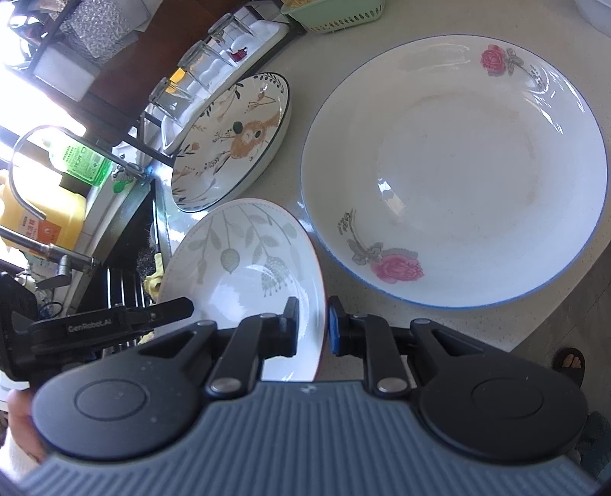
The surface at (275, 246) — depth? Use a full sentence.
As far as I can tell, the surface at (275, 246) is 17.8 cm from the camera.
What's the distance to the surface at (150, 76) from the camera position? Use a full sentence.
The range from the camera to the surface at (150, 76) is 34.2 cm.
Find the distance between the rose plate at (458, 168) and the surface at (150, 76). Use a full sentence.
The rose plate at (458, 168) and the surface at (150, 76) are 44.2 cm apart.
distance camera the rose plate at (458, 168)
Use a full sentence.
The rose plate at (458, 168) lies at roughly 17.1 cm from the camera.
